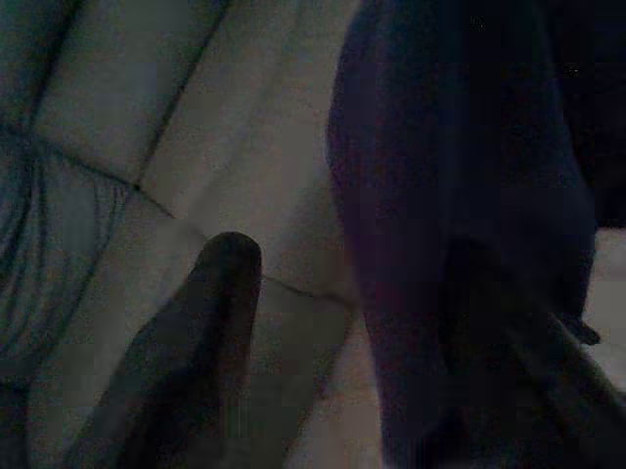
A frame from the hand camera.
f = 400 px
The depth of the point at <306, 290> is 574 mm.
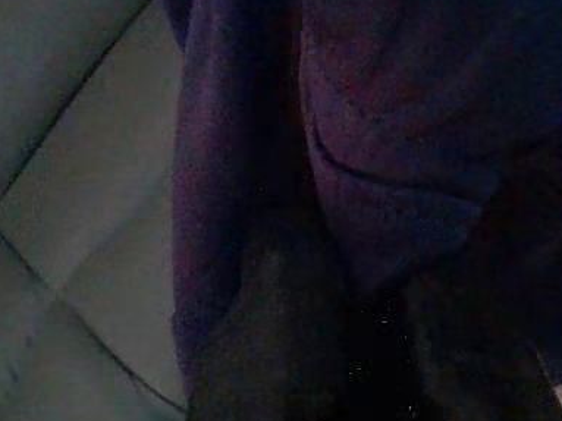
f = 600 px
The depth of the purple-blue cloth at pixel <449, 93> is 57 mm.
